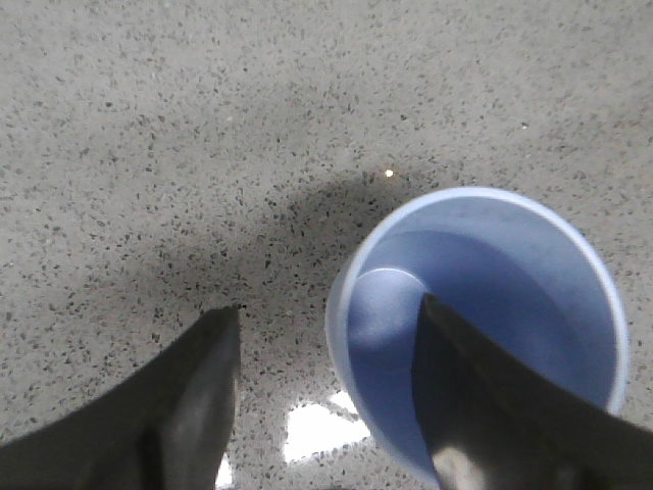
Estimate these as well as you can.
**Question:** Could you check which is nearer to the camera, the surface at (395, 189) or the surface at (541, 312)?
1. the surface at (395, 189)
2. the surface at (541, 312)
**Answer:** 2

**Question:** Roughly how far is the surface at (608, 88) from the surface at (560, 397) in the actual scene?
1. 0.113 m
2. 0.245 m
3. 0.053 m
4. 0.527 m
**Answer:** 2

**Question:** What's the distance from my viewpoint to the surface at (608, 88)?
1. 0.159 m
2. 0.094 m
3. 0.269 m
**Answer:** 3

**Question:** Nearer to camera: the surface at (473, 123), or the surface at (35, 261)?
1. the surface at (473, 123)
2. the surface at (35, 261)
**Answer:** 2

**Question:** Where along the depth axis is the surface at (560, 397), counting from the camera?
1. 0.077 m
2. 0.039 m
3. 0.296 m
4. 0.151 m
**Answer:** 1

